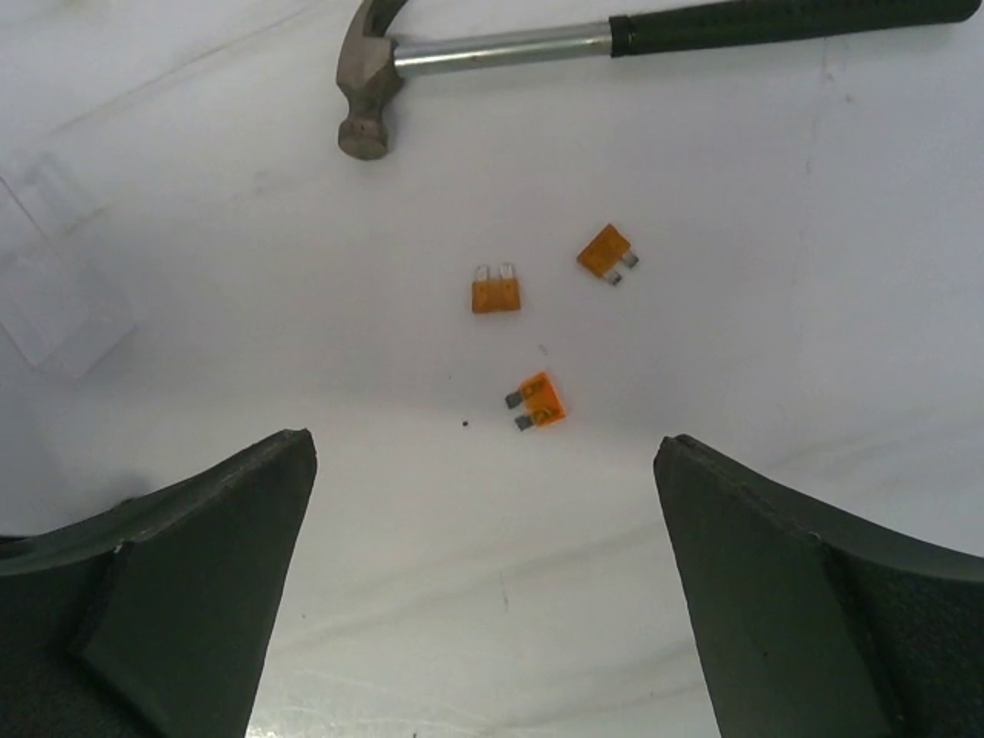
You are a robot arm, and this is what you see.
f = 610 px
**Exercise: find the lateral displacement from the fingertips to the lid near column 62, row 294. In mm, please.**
left by 186

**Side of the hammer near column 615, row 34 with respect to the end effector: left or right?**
right

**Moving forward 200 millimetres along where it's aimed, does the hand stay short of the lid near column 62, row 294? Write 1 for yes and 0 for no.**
0

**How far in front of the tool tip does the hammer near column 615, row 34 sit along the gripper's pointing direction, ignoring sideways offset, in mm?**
171

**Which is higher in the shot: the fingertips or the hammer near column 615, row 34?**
the hammer near column 615, row 34

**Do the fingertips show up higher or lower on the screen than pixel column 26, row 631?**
higher

